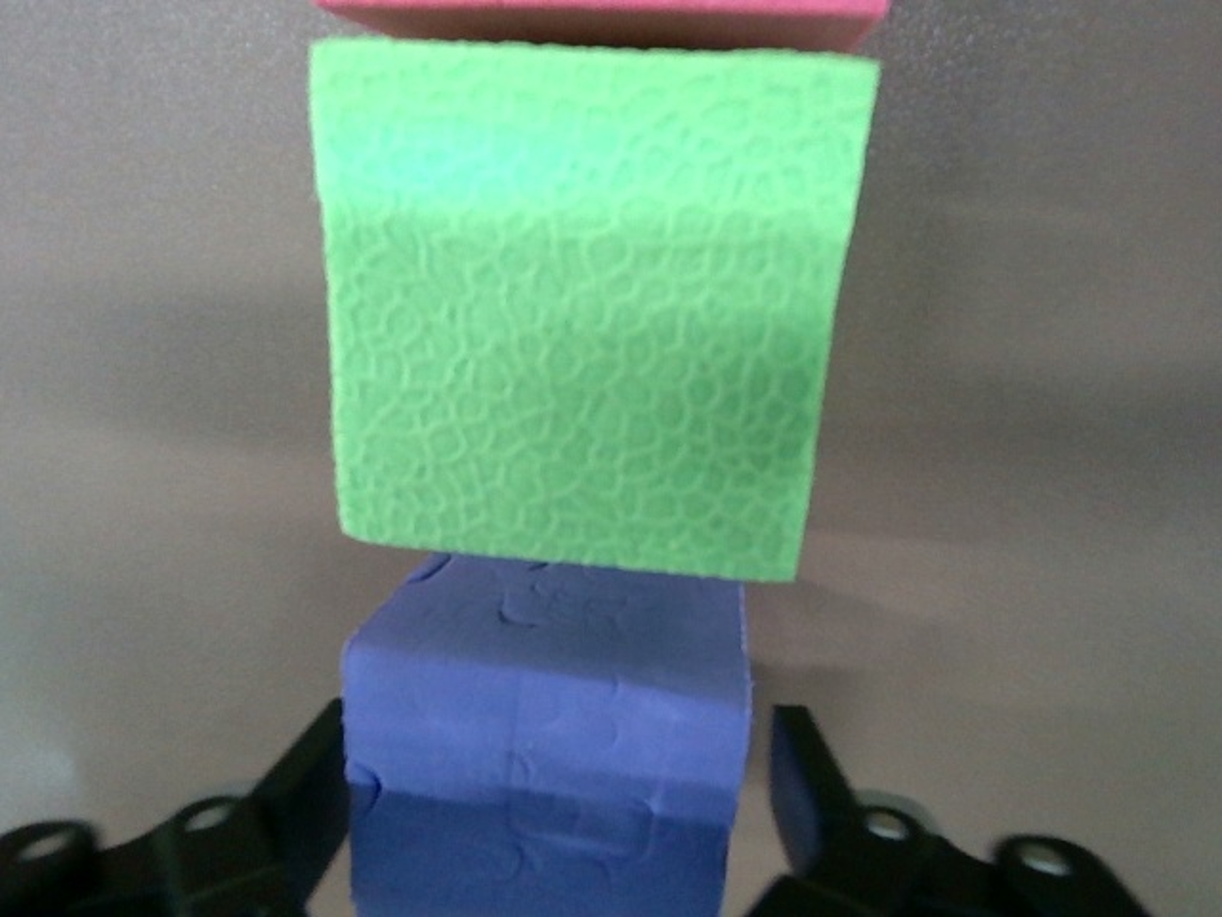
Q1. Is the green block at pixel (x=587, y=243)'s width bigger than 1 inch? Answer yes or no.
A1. yes

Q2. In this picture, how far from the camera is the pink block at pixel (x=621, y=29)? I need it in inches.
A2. roughly 3.1 inches

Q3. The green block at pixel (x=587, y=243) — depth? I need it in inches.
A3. roughly 3.1 inches

